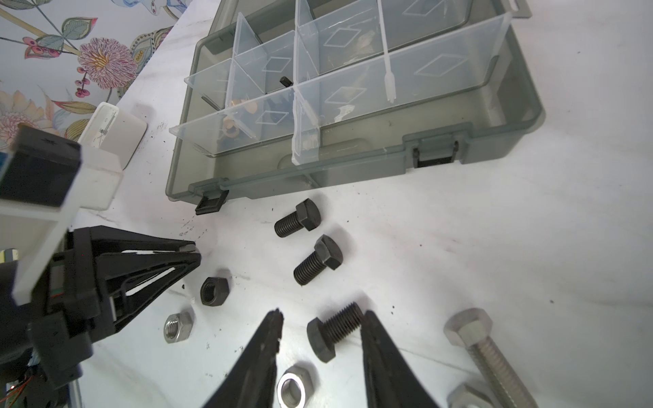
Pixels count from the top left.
Input: How much jaw opening does the small silver nut at x=178, y=326 require? Round it.
Output: Roughly 3 cm.
Input: camera to the silver bolt at x=468, y=327 distance pls
Round it.
Output: Roughly 13 cm.
Input: From the camera's point of view, which is nearer: the grey organizer box at x=468, y=125 or the small silver nut at x=178, y=326?
Output: The grey organizer box.
